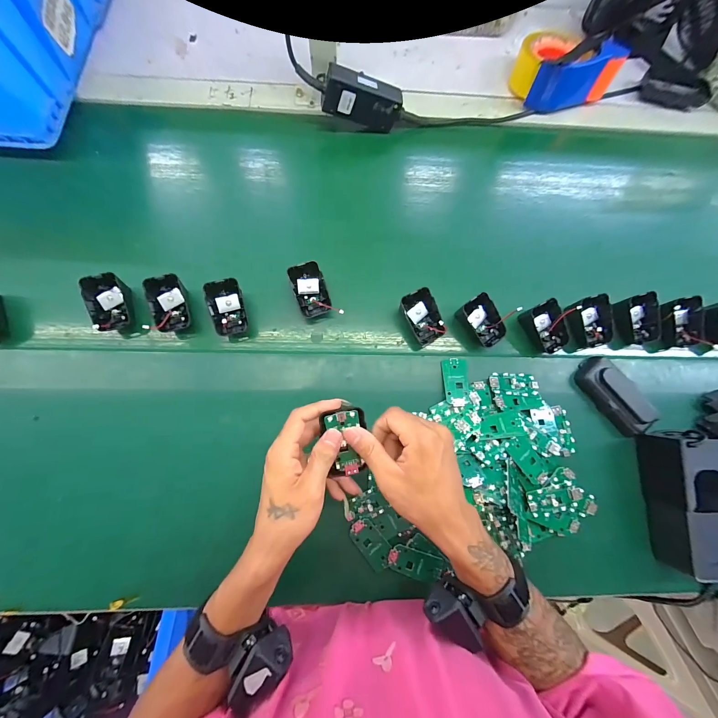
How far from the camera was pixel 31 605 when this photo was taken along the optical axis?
35.7 cm

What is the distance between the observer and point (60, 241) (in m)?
0.639

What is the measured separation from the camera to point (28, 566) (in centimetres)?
36.2

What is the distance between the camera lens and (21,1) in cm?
38.8

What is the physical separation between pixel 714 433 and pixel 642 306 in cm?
18.8

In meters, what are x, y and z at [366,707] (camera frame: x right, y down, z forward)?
(0.005, 0.243, 0.210)

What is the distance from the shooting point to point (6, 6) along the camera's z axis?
37.4cm

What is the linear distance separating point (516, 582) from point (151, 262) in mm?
929

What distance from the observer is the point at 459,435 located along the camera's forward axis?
37.2 centimetres

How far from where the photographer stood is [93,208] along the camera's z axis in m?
0.656

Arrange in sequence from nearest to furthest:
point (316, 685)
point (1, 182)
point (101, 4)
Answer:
point (316, 685)
point (101, 4)
point (1, 182)

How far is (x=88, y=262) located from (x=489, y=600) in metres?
0.945

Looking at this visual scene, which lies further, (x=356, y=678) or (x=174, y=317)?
(x=174, y=317)

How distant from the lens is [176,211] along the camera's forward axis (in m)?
0.744

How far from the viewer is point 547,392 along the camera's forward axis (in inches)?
16.90

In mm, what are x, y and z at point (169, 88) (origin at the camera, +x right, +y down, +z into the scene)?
(-312, -445, 496)

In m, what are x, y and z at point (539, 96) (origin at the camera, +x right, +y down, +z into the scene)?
(0.298, -0.432, 0.497)

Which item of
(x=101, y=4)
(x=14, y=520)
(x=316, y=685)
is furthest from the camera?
(x=101, y=4)

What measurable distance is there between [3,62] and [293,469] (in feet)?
2.022

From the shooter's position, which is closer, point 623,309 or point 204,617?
point 204,617

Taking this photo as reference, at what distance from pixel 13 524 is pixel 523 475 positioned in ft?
2.009

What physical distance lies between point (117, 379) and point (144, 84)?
19.44 inches
